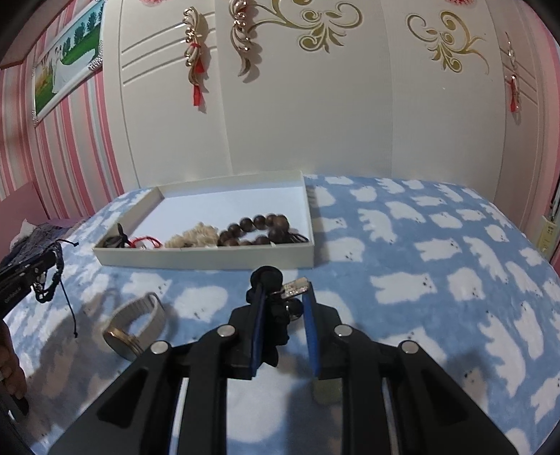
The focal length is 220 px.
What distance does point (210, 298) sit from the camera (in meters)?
0.211

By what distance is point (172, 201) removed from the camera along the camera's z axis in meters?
0.437

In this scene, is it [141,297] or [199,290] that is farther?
[199,290]

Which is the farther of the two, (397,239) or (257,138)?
(257,138)

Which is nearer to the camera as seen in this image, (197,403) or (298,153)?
(197,403)

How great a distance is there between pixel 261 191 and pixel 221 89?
10.40 inches

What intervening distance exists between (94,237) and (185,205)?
218mm

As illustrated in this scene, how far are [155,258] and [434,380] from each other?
0.283 m

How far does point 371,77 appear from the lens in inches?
15.15

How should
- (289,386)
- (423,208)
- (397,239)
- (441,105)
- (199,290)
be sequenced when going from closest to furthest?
(289,386)
(199,290)
(397,239)
(423,208)
(441,105)

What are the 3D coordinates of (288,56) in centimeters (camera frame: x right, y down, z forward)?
(1.6, -37.3, 37.7)

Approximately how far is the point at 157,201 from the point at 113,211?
0.146 meters

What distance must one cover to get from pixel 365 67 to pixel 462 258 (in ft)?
1.431

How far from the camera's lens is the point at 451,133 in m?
0.409

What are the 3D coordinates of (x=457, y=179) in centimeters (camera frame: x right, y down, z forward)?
(50.1, -13.8, 46.8)

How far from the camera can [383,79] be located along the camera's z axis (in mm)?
384

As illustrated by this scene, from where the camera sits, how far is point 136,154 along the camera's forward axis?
0.518m

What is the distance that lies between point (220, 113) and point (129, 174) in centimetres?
34.8

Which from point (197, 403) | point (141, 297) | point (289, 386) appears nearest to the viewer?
point (197, 403)

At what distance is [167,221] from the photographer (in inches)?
14.37

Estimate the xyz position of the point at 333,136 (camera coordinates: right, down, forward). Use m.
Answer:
(0.121, -0.209, 0.466)

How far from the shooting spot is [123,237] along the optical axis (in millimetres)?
281

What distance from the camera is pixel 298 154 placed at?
493 mm
